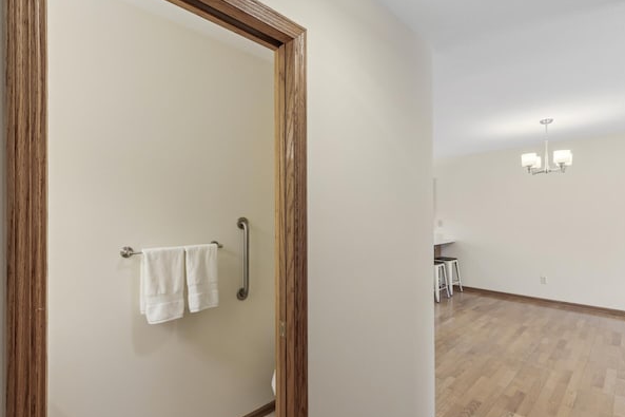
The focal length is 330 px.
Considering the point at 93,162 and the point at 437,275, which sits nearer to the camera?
the point at 93,162

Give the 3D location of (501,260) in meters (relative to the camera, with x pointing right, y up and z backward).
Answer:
(3.11, -0.85, -5.39)

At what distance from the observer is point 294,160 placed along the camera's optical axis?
3.96ft

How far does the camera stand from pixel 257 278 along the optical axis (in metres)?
2.29

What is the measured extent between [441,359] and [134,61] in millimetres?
3323

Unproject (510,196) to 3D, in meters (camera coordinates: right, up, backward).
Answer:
(3.19, 0.18, -5.27)

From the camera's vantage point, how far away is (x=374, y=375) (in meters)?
1.56

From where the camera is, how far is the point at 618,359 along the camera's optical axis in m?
3.00

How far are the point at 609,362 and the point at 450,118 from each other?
277 cm

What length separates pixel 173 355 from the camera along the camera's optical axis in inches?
73.2

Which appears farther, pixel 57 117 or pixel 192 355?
pixel 192 355

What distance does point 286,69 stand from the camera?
1.23 meters

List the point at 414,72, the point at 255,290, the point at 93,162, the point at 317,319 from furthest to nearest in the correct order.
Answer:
1. the point at 255,290
2. the point at 414,72
3. the point at 93,162
4. the point at 317,319

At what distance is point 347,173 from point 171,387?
1530 millimetres

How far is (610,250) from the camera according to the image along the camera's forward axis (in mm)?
4357

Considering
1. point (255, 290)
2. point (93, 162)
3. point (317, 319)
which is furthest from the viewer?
point (255, 290)

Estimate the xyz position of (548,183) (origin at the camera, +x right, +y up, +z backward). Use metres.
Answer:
(3.52, 0.37, -4.88)

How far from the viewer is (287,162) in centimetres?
122

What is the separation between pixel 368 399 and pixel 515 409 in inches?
57.6

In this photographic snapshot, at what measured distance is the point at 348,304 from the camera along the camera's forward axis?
143 centimetres

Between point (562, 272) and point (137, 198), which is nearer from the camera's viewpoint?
point (137, 198)

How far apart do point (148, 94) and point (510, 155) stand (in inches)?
211

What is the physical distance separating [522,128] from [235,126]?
362cm
